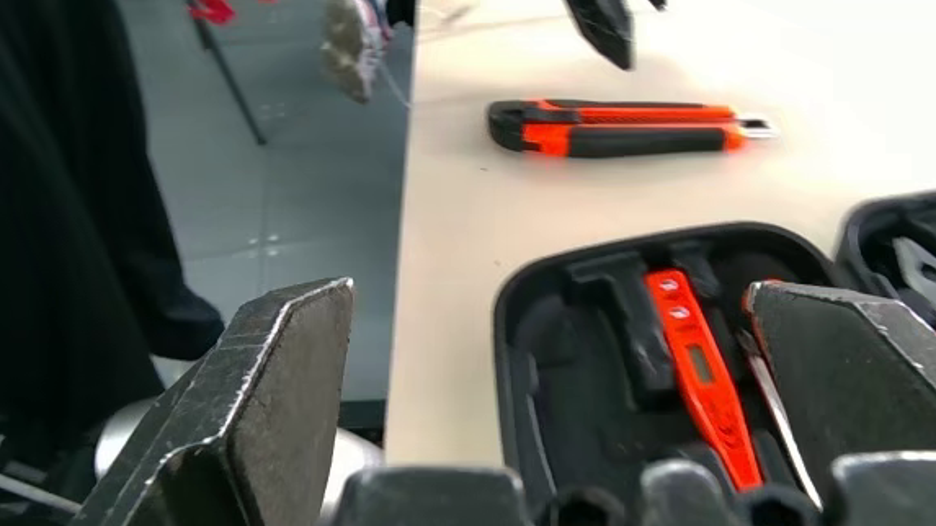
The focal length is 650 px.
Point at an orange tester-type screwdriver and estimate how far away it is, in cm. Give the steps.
Pixel: (703, 378)
Edge pixels: (681, 389), (726, 371)
Size in the image = √((726 - 681)² + (389 - 371)²) = 48 px
Physical size ≈ 1.8 cm
Distance from the camera = focal length · physical size / size in the image = 650 · 1.8 / 48 = 24.4 cm
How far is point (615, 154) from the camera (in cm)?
32.6
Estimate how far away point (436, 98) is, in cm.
37.9
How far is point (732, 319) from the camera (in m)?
0.26
